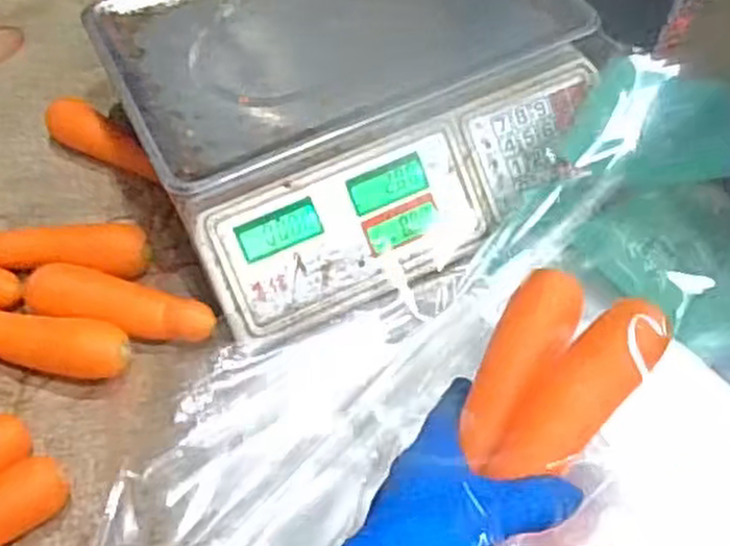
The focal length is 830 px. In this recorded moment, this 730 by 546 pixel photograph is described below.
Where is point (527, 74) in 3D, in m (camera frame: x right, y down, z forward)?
(0.116, -0.143, 0.589)

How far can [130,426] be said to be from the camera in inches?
21.38

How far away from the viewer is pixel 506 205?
591mm

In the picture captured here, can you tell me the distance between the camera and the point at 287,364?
547 mm

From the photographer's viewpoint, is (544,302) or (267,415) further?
(267,415)

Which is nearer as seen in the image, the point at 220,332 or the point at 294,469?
the point at 294,469

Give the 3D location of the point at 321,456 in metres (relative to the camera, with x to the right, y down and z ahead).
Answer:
(-0.027, 0.113, 0.512)

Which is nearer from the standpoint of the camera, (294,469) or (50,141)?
(294,469)

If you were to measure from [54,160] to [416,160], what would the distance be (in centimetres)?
30.8

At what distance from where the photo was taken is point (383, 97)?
572mm

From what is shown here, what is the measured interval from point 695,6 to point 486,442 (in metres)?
1.73

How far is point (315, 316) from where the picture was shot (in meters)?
0.57

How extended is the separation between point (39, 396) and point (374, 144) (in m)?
0.29

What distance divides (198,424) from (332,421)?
0.285ft

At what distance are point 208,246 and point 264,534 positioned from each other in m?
0.18

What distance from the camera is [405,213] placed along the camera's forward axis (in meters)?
0.58

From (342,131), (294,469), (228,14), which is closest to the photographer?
(294,469)

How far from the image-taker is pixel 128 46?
616 millimetres

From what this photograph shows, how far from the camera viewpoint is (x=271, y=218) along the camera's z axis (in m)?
0.55

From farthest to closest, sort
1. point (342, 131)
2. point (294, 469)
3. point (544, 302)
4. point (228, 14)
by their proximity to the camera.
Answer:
point (228, 14) > point (342, 131) > point (294, 469) > point (544, 302)

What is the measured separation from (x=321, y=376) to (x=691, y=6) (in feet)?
5.42

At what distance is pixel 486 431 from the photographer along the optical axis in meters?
0.42

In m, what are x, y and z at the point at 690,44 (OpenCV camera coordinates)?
(0.757, -0.532, 1.906)
